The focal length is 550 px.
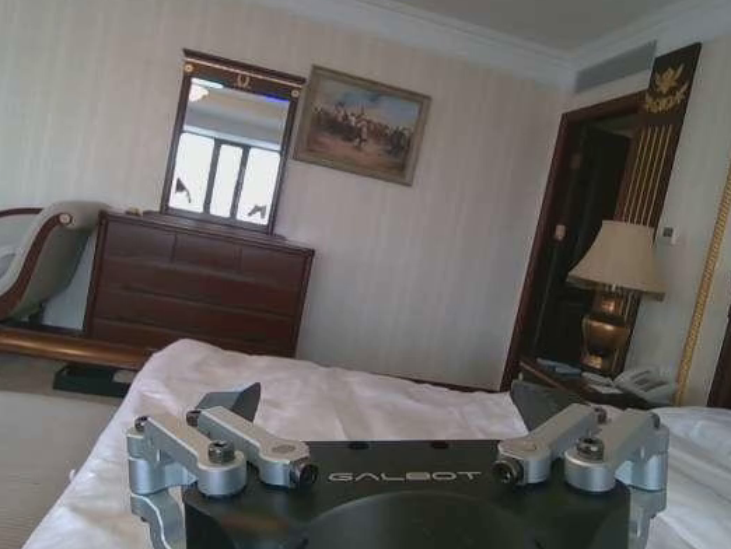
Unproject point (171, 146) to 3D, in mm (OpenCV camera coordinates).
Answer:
(-1178, -779, 3317)

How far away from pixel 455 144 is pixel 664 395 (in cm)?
207.6

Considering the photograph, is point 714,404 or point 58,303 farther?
point 58,303

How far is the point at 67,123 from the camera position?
10.583 ft

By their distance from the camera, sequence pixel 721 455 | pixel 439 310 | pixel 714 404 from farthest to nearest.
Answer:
pixel 439 310, pixel 714 404, pixel 721 455

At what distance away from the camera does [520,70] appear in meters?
3.749

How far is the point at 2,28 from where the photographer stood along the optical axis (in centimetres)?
309.0

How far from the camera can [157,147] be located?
10.980 feet

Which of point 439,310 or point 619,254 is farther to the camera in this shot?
point 439,310

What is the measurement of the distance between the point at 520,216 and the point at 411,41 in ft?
4.593

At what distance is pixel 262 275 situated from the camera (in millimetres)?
3106

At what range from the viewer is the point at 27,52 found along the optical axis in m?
3.133

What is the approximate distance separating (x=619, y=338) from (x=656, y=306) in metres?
0.282

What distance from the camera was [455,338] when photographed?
3.904 meters

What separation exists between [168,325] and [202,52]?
5.335 ft

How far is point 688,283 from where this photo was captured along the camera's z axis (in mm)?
2515

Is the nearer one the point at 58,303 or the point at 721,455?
the point at 721,455

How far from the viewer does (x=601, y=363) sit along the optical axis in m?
2.653

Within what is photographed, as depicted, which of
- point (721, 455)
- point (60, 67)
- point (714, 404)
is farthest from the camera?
point (60, 67)

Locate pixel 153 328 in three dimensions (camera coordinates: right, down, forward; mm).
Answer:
(-1167, 296, 3019)

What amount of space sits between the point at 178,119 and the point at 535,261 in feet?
8.228

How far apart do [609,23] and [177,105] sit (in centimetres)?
260.8

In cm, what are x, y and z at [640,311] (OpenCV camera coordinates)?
(137.7, 18.6, 277.3)
